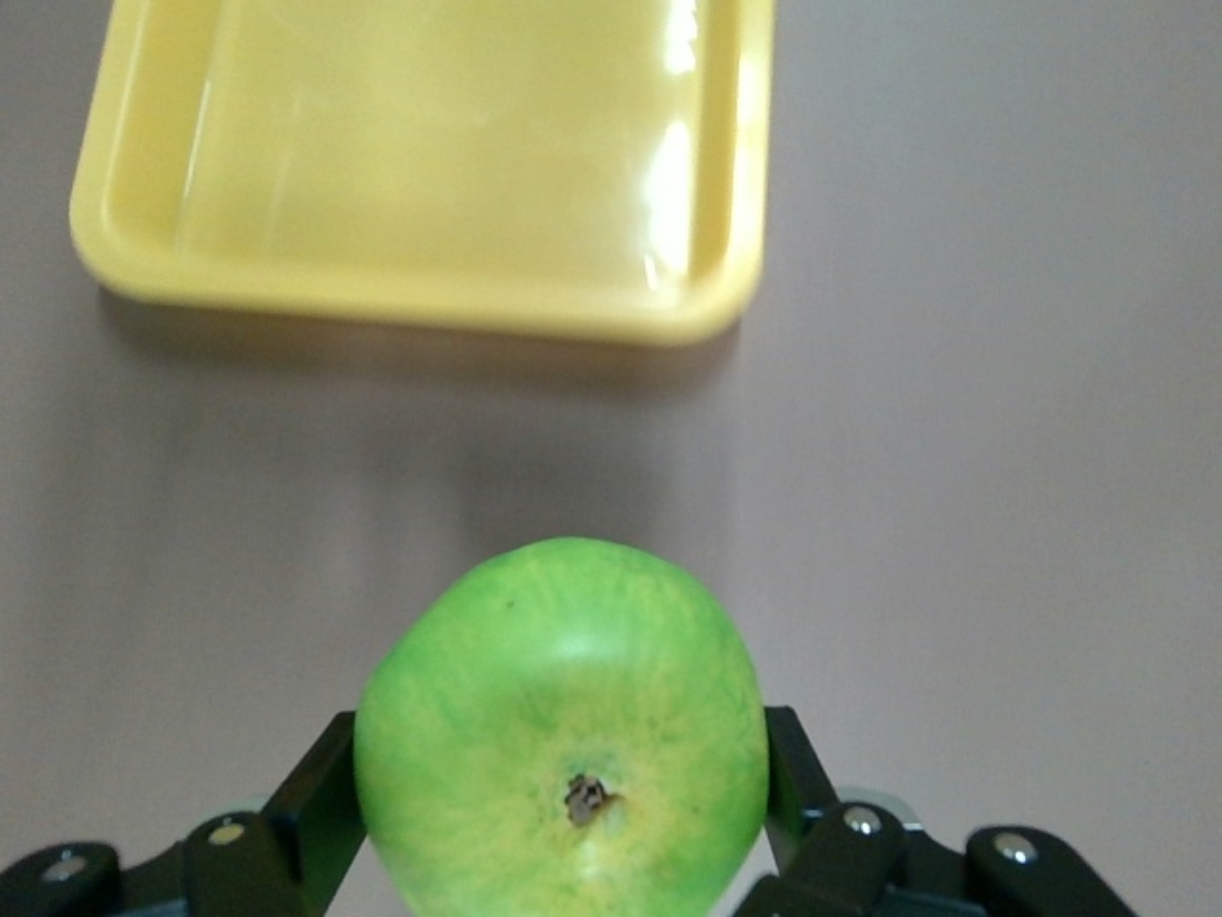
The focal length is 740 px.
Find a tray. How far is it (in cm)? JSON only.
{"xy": [524, 167], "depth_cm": 30.3}
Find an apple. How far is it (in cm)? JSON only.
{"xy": [562, 746], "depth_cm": 11.2}
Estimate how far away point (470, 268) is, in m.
0.29
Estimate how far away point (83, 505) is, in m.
0.28
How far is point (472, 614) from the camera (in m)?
0.12
